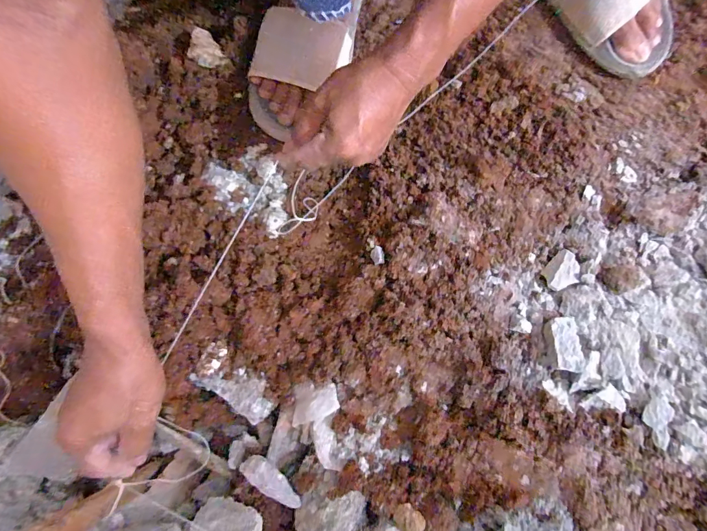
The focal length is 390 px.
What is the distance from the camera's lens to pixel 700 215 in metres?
0.403

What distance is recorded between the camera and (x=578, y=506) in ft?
1.074

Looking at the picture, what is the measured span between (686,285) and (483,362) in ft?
0.736

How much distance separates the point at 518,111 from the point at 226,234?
1.113ft

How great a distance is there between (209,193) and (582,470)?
1.454 feet

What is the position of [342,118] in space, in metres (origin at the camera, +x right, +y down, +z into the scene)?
(-0.009, -0.114, 0.303)

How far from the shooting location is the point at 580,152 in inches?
16.35

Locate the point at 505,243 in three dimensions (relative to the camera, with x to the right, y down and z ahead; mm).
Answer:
(157, -22, 404)

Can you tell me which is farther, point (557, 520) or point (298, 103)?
point (298, 103)

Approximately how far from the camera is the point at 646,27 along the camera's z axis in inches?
18.08

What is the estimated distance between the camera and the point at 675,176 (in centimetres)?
41.8

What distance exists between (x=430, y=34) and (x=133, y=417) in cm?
36.2

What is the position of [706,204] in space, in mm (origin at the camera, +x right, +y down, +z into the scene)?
(364, -63, 405)

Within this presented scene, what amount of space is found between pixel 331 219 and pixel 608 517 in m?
0.362

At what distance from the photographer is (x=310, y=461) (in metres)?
0.382

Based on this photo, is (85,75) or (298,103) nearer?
(85,75)

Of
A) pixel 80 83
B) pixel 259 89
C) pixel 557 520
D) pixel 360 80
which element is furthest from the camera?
pixel 259 89

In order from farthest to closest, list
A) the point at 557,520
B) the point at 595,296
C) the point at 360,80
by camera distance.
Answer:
the point at 595,296
the point at 557,520
the point at 360,80

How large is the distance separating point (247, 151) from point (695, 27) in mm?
550

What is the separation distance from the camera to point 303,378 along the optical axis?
386mm

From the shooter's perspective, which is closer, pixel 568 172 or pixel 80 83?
pixel 80 83

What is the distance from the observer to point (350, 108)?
302mm

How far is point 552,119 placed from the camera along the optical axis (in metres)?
0.424
